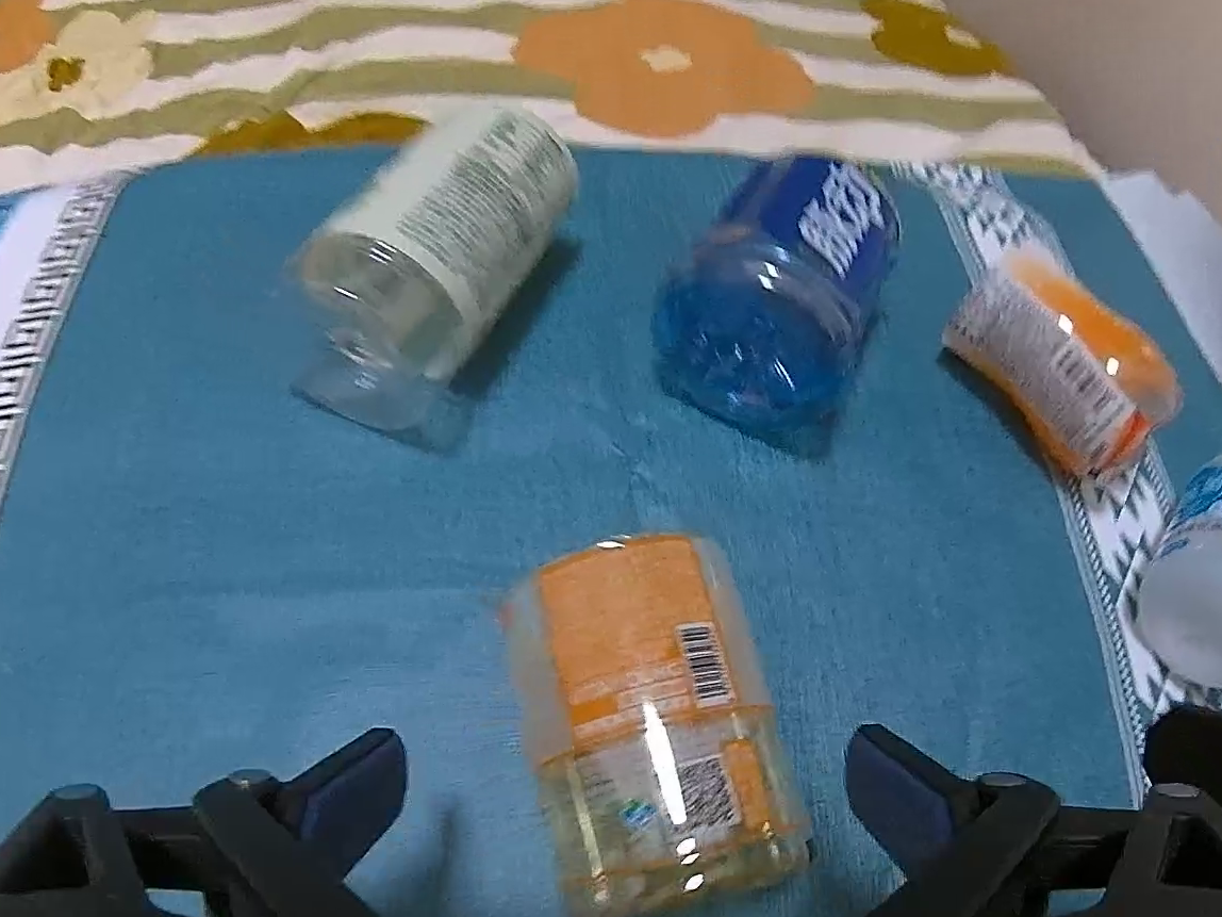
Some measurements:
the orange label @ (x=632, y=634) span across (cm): 3.6
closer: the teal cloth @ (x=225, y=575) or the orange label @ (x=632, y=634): orange label
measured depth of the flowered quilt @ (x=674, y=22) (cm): 70.1
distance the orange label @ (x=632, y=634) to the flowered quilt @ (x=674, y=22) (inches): 31.2
